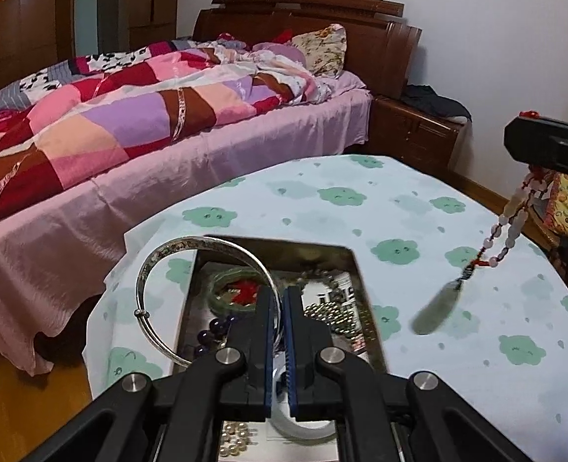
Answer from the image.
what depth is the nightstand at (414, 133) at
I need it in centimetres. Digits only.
146.8
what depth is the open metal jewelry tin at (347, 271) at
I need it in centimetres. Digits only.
29.6
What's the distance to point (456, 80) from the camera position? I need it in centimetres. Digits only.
147.1
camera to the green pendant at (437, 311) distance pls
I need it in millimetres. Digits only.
285
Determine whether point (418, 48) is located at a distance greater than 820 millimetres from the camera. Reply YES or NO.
YES.
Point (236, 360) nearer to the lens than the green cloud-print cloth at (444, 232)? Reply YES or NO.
YES.
